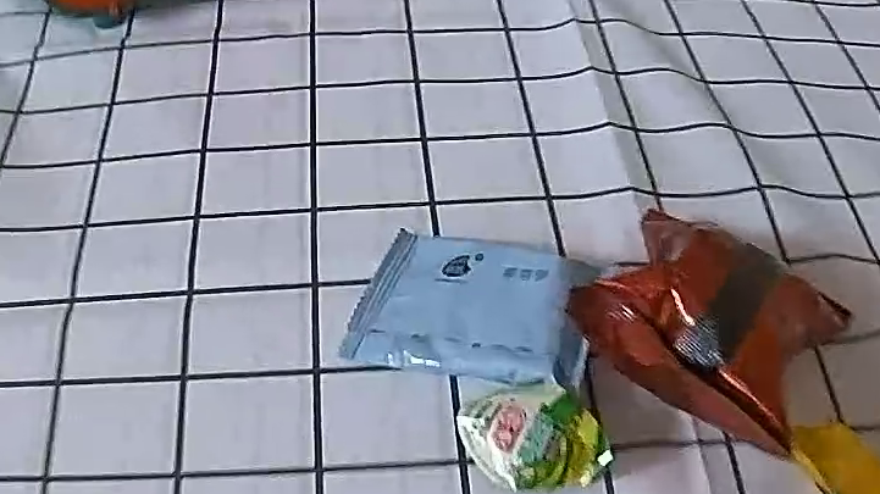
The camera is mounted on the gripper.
If someone pokes the left side of the yellow packet located at (865,478) from the camera's perspective, does it slide farther or closer with respect to the light blue packet located at (469,322)?
A) farther
B) closer

A

To push the red-brown foil bag located at (707,332) off the farther of the photo's left and right edges, which side of it do I poke, right or left?
A) left
B) right

B

Does moving the red-brown foil bag located at (707,332) to the image centre require increasing its x-coordinate?
A) yes
B) no

B

